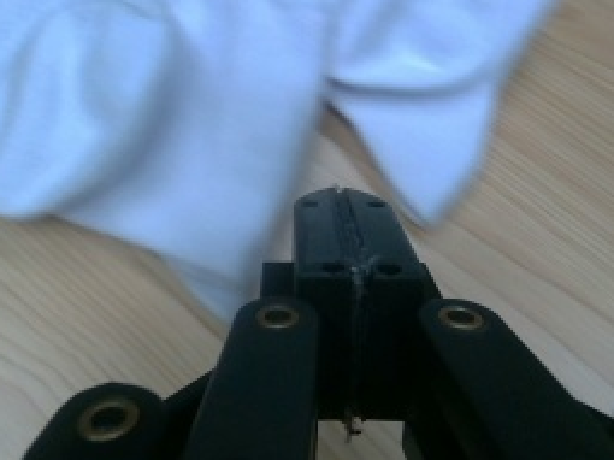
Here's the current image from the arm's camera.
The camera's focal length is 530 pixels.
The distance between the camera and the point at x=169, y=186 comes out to 14.4 cm.
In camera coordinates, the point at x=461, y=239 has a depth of 15.5 cm.
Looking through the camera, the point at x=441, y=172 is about 15.4 cm away.
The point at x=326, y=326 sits 8.0 cm from the camera.
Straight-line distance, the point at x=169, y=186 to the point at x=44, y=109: 4.6 cm.
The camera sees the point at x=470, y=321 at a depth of 7.4 cm.
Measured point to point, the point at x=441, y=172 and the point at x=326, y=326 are 8.8 cm apart.
